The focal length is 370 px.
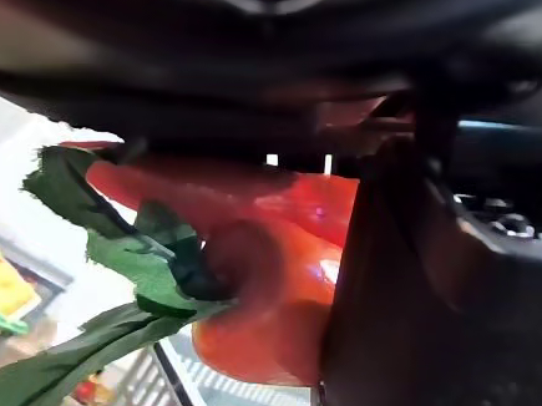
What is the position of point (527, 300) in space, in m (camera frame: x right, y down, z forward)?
(0.032, 0.012, 0.046)

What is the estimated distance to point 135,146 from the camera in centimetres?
7.7

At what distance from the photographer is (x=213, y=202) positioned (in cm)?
8.4

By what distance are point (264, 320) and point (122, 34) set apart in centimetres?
6.2

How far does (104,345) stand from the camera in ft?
0.288

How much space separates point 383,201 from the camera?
6.0 centimetres

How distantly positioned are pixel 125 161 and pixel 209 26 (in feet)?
0.152

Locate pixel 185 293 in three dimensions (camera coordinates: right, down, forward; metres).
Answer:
(-0.020, 0.021, 0.086)

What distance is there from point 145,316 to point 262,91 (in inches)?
2.49

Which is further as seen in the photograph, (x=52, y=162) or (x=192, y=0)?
(x=52, y=162)

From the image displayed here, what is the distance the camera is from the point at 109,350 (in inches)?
3.38

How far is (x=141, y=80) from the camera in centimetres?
5.2

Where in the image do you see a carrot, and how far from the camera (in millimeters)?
(257, 264), 84 millimeters

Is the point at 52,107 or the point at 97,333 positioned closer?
the point at 52,107

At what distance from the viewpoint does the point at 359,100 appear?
56mm

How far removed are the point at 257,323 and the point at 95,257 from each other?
0.041 m

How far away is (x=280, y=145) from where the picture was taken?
0.069 metres
